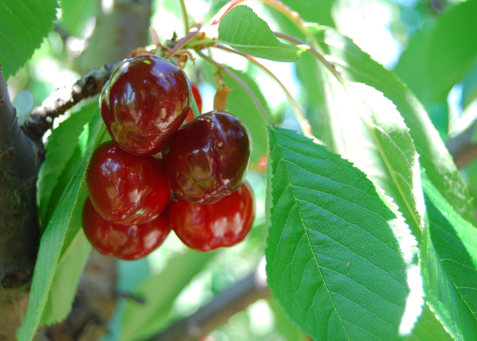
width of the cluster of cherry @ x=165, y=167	0.045 m
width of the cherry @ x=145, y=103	0.025 m
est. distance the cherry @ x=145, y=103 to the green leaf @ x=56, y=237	0.040 m
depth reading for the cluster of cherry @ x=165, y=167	0.180 m
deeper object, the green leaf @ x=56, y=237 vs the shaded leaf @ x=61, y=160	The shaded leaf
